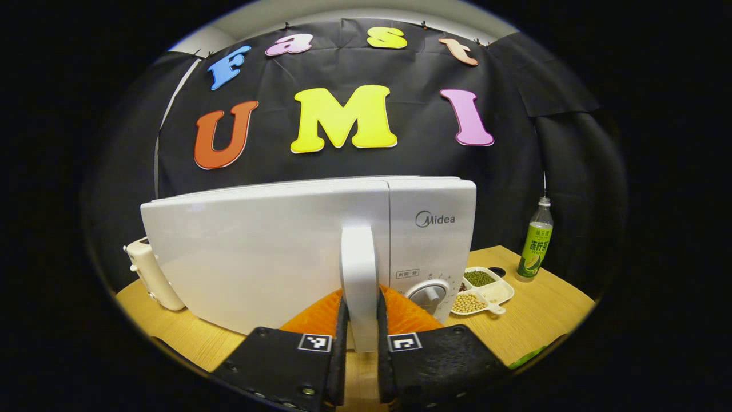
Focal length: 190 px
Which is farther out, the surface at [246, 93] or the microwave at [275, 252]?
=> That's the surface at [246, 93].
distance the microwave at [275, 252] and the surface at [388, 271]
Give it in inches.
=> It's about 3.4 inches.
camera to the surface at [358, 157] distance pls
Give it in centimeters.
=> It's about 51.7 centimeters away.
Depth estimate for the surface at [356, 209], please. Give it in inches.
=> About 4.7 inches.
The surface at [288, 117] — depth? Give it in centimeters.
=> The surface at [288, 117] sits about 49.5 centimeters away.
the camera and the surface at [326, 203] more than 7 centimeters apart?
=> yes
